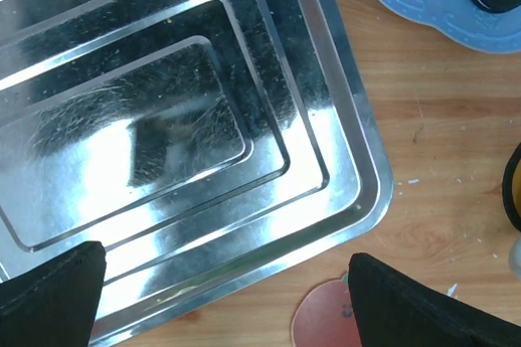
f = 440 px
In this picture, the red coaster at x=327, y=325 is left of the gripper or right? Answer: The answer is right.
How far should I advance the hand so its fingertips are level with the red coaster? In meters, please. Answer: 0.068 metres in the pointing direction.
